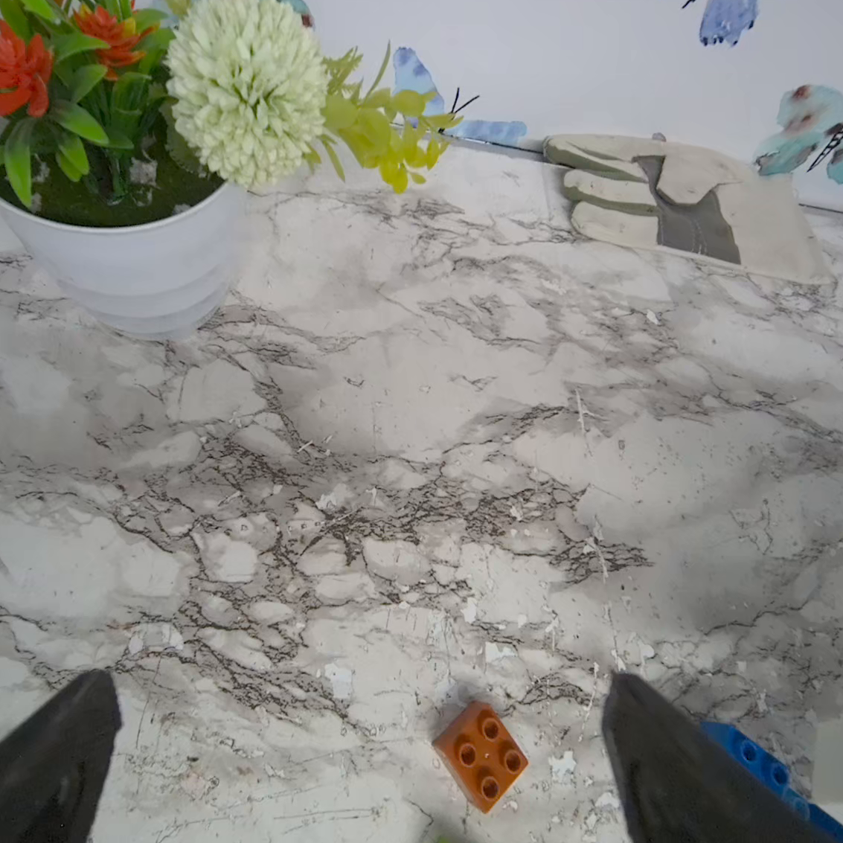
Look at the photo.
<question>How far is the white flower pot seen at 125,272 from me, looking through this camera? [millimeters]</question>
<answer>About 233 mm.</answer>
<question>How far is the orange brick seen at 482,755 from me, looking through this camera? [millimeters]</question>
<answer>About 241 mm.</answer>
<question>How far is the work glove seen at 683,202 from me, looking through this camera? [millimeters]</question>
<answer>About 436 mm.</answer>
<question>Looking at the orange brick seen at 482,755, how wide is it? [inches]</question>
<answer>About 1.3 in.</answer>
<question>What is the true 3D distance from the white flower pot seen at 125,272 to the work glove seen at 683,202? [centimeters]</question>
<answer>About 45.7 cm.</answer>
